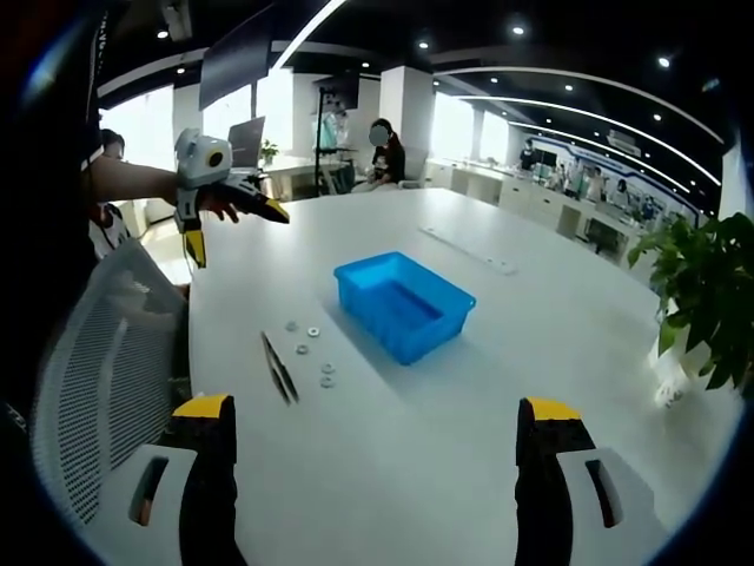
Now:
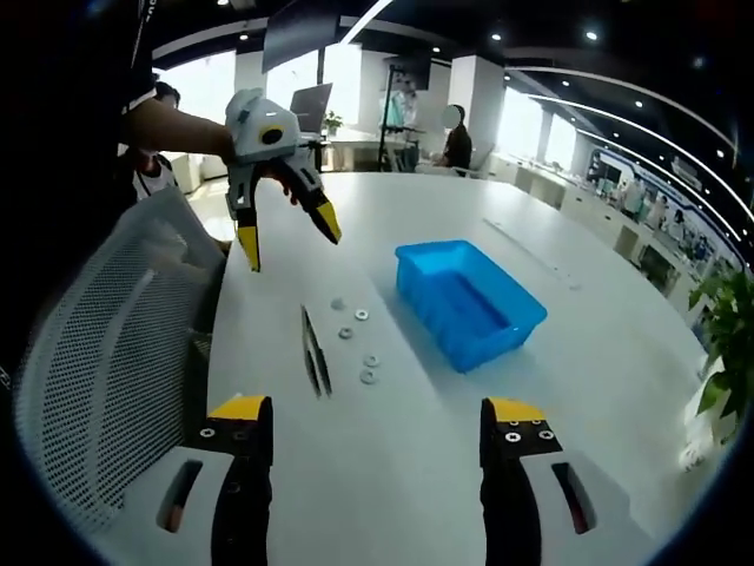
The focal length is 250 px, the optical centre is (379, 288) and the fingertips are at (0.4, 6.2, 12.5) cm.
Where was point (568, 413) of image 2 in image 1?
[516, 383]
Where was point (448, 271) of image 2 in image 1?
[385, 281]
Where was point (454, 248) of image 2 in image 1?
[387, 260]
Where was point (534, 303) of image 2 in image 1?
[462, 294]
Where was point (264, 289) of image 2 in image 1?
[224, 319]
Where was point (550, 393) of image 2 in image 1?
[496, 369]
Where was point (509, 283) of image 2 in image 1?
[438, 281]
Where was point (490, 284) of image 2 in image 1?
[423, 286]
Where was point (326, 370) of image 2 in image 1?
[291, 382]
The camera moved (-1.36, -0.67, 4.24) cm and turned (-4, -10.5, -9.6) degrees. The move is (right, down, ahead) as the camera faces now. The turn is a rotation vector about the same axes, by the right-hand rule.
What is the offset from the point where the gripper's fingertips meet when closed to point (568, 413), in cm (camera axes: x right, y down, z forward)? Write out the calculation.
Match in image 1: (516, 383)
Lens distortion: too large to triangulate
Depth by eye ≈ 18.3 cm
Right of the camera ≈ 20.0 cm
Down from the camera ≈ 13.2 cm
Offset = (right, down, depth) - fingertips = (20.0, 13.2, 18.3) - (0.4, 6.2, 12.5) = (19.6, 7.0, 5.8) cm
Would the fingertips close on that exact spot? no
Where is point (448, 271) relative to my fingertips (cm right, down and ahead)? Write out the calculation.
Match in image 1: (385, 281)
Lens distortion: too large to triangulate
Depth by eye ≈ 35.2 cm
Right of the camera ≈ 9.9 cm
Down from the camera ≈ -2.5 cm
Offset = (right, down, depth) - fingertips = (9.9, -2.5, 35.2) - (0.4, 6.2, 12.5) = (9.5, -8.7, 22.7) cm
Would the fingertips close on that exact spot? no
